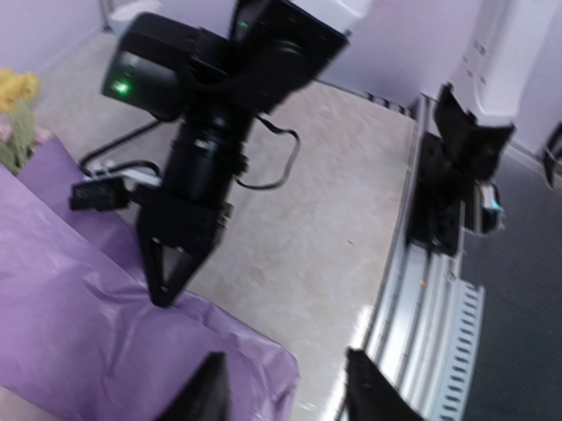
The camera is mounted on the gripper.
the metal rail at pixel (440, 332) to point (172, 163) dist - 30.1 centimetres
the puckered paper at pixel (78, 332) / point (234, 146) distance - 20.4 centimetres
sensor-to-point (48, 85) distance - 44.1 centimetres
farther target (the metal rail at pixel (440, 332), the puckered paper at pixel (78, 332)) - The metal rail
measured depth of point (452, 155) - 28.4 centimetres
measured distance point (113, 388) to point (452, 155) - 38.5 centimetres
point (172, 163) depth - 21.7 centimetres
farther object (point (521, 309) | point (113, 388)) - Point (521, 309)
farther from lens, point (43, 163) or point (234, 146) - Point (43, 163)
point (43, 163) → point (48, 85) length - 30.1 centimetres
